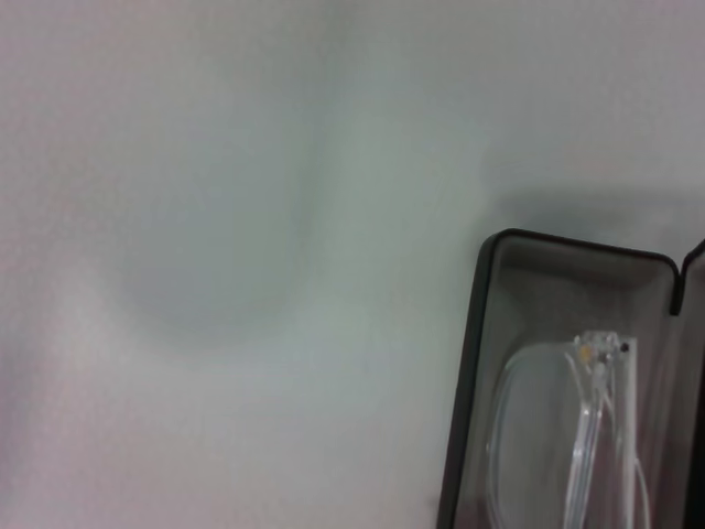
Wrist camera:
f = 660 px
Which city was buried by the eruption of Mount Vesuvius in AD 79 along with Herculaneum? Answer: Pompeii was buried along with Herculaneum in that eruption.
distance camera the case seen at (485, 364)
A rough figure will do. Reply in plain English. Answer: Looks like 24 cm.
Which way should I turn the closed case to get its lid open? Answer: The case isn't closed; it is already open, with a pair of glasses inside.
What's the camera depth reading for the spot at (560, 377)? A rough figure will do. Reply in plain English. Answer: About 24 cm from the camera.
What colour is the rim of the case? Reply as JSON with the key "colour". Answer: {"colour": "black"}
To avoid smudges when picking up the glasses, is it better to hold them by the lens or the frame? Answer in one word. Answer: Frame
